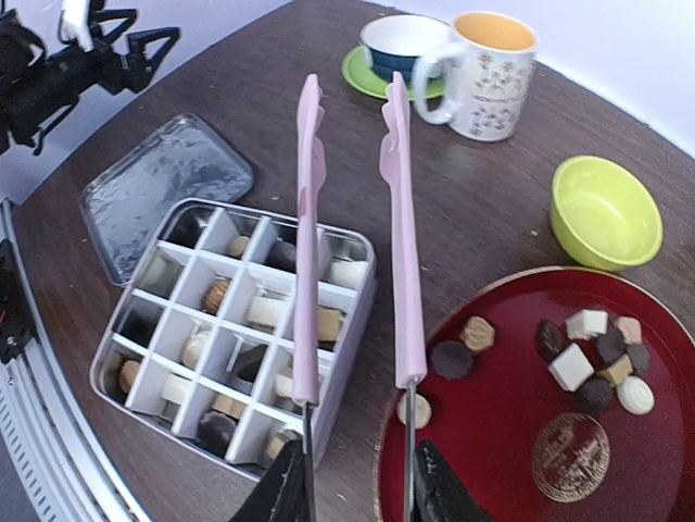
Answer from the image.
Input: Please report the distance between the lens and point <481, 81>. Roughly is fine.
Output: 30 cm
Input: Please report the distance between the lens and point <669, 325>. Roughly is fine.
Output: 24 cm
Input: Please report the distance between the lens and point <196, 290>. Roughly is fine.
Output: 28 cm
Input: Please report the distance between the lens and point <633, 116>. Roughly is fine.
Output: 39 cm
